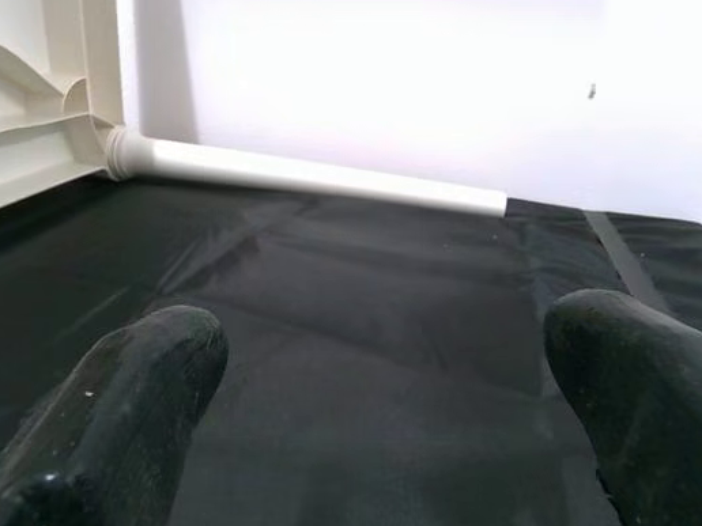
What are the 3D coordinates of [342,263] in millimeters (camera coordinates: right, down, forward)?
(-7, 0, 401)

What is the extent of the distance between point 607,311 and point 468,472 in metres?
0.143

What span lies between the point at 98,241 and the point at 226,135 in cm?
21.6

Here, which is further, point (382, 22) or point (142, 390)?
point (382, 22)

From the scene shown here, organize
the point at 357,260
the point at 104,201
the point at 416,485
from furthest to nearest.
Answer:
the point at 104,201
the point at 357,260
the point at 416,485

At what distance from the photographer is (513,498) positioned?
200mm

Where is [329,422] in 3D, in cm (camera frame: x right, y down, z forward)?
(-0.9, 6.8, 23.4)

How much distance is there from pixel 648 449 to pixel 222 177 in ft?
1.532

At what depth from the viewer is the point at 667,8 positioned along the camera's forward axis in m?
0.459

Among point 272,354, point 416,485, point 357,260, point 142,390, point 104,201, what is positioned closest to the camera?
point 142,390

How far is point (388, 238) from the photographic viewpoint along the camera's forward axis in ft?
1.486

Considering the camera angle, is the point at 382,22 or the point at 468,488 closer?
the point at 468,488

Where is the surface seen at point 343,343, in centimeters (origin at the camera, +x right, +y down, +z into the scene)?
(-0.5, 4.3, 29.6)

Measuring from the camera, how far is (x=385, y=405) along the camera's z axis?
0.246 meters

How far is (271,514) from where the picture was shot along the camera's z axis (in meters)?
0.186

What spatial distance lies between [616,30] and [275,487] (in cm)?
46.8

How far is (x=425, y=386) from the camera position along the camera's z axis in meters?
0.262

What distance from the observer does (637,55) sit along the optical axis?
47.5cm

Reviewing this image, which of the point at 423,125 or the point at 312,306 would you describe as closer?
the point at 312,306

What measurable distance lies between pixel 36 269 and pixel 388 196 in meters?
0.296

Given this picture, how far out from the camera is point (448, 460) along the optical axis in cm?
21.7

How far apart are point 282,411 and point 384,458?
5.0cm

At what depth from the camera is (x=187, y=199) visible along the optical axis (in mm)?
530
